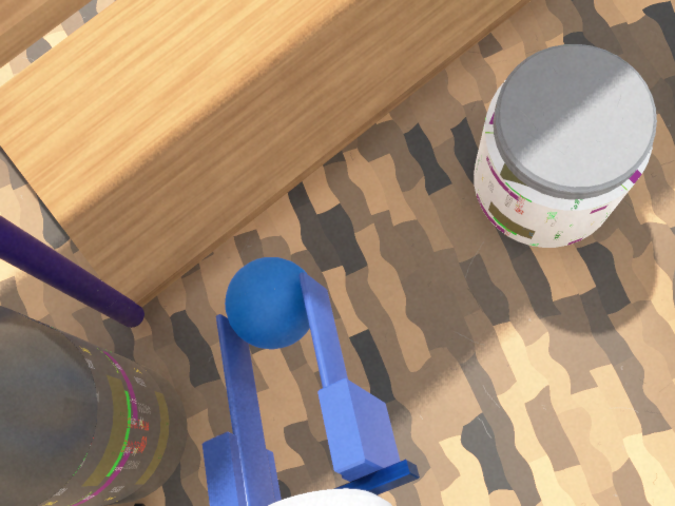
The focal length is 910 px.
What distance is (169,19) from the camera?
54.0 centimetres

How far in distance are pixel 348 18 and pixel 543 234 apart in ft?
0.568

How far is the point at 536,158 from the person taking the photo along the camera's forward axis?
1.359 ft

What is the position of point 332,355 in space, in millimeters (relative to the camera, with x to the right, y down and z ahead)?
(-2, 43, 383)

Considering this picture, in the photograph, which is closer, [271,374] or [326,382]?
[326,382]

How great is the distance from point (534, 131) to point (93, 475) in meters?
0.244

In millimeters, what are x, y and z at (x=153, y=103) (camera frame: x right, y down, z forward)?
(-107, -87, 528)

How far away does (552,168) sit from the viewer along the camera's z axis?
1.354ft

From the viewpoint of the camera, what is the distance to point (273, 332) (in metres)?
0.395

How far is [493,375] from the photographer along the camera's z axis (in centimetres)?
48.9

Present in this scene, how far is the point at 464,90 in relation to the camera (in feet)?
1.737

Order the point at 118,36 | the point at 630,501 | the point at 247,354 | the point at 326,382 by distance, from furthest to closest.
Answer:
the point at 118,36 > the point at 630,501 > the point at 247,354 > the point at 326,382

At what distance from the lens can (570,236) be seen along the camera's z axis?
1.568 ft

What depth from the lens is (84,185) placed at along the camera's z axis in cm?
51.9

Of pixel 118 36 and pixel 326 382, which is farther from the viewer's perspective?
pixel 118 36

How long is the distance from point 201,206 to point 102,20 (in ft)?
0.437

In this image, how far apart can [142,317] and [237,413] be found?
0.476 ft
